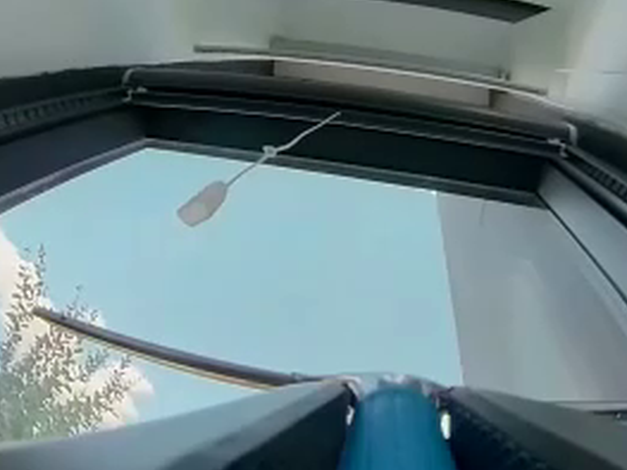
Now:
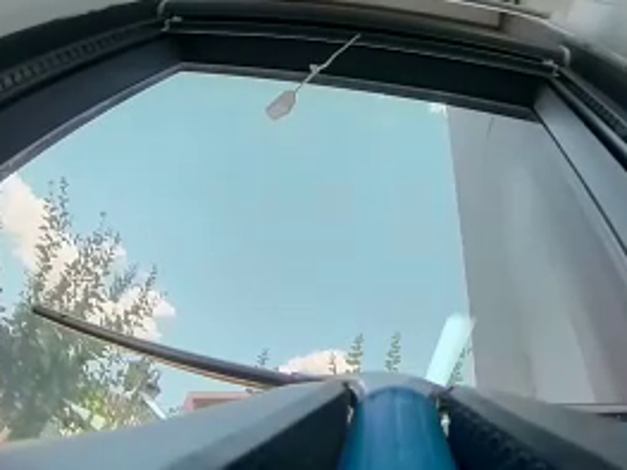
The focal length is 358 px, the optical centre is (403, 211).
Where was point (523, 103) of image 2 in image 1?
[525, 188]
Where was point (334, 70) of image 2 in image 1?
[311, 151]
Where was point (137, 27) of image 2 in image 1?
[97, 95]
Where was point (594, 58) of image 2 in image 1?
[603, 133]
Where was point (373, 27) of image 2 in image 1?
[355, 104]
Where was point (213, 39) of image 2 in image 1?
[180, 114]
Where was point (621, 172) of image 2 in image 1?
out of view
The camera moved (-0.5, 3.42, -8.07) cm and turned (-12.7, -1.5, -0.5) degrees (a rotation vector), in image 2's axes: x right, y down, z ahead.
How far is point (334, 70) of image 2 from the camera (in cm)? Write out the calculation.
In image 1: (311, 151)
Lens distortion: too large to triangulate
Depth ≈ 56.1 cm
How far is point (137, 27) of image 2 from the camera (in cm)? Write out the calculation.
In image 1: (97, 95)
Lens distortion: too large to triangulate
Depth ≈ 44.8 cm
